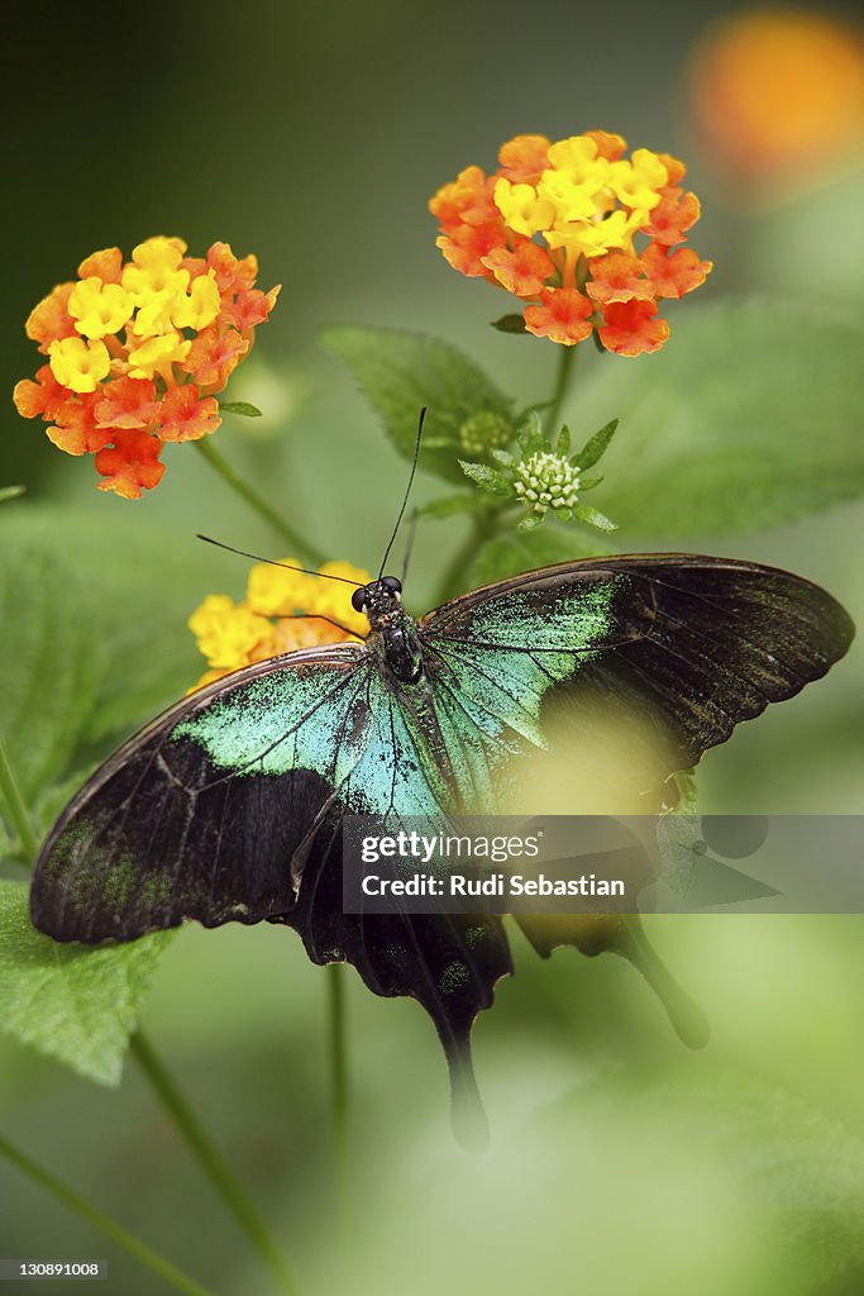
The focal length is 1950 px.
the lantana flower cluster at (577, 237), width
[A] 16 mm
[B] 30 mm
[B] 30 mm
Looking at this photo, what's the depth of the lantana flower cluster at (577, 237)?
[A] 313 mm
[B] 206 mm
[B] 206 mm
